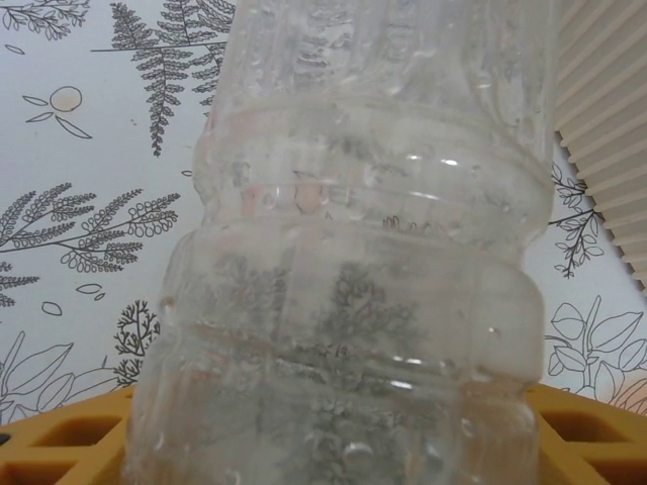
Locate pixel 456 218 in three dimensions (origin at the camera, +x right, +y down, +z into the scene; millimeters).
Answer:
(34, -6, 100)

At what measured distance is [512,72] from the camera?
0.364ft

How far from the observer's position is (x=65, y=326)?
0.101 metres

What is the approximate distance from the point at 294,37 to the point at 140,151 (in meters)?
0.055

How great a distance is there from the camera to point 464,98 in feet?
0.357

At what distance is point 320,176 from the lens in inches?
3.96

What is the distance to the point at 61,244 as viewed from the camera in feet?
0.342

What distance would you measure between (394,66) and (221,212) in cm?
6.3

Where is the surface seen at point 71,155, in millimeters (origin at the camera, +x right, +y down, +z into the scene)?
(-68, -24, 109)

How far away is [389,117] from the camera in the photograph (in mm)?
105

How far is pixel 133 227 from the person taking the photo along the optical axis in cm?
10.6

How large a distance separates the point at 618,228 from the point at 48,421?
13.5 cm

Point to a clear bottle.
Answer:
(354, 303)

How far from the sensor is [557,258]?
10.8 centimetres

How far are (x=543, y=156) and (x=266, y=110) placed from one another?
79 mm
